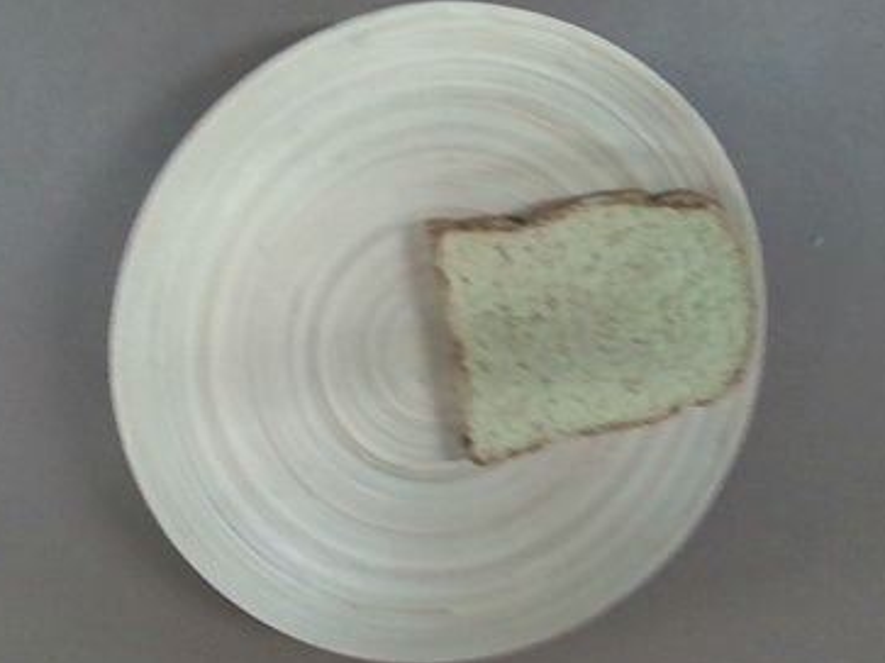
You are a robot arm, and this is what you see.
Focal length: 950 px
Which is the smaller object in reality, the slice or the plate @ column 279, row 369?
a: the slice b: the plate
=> a
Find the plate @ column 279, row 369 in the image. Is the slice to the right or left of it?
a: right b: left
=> a
